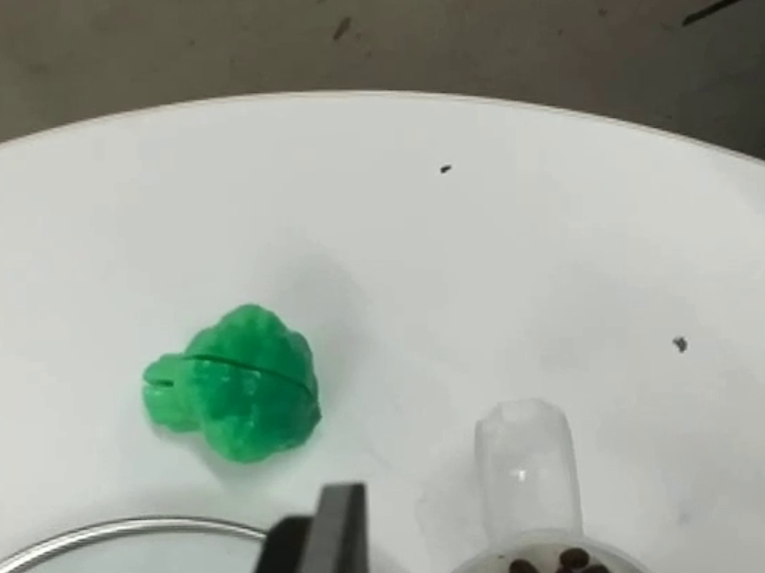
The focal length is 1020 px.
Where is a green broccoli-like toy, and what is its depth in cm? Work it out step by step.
Location: (251, 385)
Endpoints: (198, 333), (276, 453)
Apparent size = sqrt((276 - 198)^2 + (453 - 333)^2) = 143 px
True size ≈ 4.8 cm
Depth = focal length * true size / apparent size = 1020 * 4.8 / 143 = 34.2 cm
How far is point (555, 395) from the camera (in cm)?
37.6
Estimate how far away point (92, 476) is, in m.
0.392
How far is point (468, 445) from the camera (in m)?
0.378
